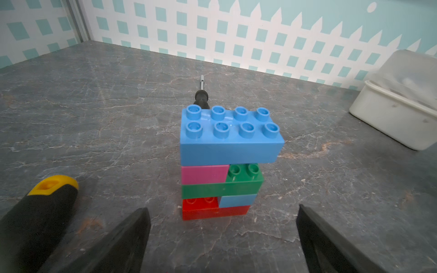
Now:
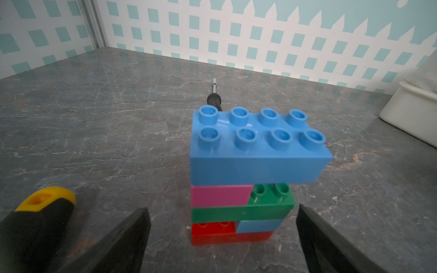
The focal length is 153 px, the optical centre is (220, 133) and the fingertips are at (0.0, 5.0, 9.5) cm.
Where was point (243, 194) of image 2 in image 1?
[222, 173]
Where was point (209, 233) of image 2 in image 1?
[197, 208]
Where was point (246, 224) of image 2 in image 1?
[227, 199]
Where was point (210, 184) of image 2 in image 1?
[196, 165]
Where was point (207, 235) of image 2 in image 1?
[195, 210]
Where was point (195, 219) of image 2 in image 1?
[185, 194]
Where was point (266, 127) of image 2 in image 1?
[238, 121]
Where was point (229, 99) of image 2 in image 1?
[216, 95]
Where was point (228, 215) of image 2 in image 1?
[212, 191]
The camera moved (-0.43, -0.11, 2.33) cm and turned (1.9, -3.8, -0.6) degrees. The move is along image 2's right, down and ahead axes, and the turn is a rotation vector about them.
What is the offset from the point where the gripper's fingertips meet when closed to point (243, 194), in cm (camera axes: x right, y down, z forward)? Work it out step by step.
Same point in image 1: (222, 173)
Lens distortion: small
With the camera's turn undone = (222, 173) rotated by (-1.9, 3.8, 0.6) degrees = (232, 179)
Parallax in y = 179 - 194 = -15 px
Pixels from centre = 179 - 133 = 46 px
Depth = (focal length * move down - pixels from centre * move ahead) / parallax = (153 * (-0.11) - 46 * 2.33) / (-15) = (-16.83 - 107.18) / (-15) = -124.01 / (-15) = 8.3 cm
Right of the camera: about 1.3 cm
Down from the camera: about 3.1 cm
Offset = (right, down, depth) - fingertips = (1.3, 3.1, 8.3) - (0.0, 5.0, 9.5) = (1.3, -1.9, -1.2) cm
Between the fingers? no
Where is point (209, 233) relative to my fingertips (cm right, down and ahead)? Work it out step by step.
Same point in image 1: (197, 208)
Lens distortion: small
With the camera's turn undone = (197, 208) rotated by (-1.9, 3.8, 0.6) degrees = (206, 214)
Parallax in y = 214 - 233 = -19 px
Pixels from centre = 214 - 133 = 81 px
Depth = (focal length * move down - pixels from centre * move ahead) / parallax = (153 * (-0.11) - 81 * 2.33) / (-19) = (-16.83 - 188.73) / (-19) = -205.56 / (-19) = 10.8 cm
Right of the camera: about -0.7 cm
Down from the camera: about 6.7 cm
Offset = (right, down, depth) - fingertips = (-0.7, 6.7, 10.8) - (0.0, 5.0, 9.5) = (-0.7, 1.7, 1.3) cm
Between the fingers? no
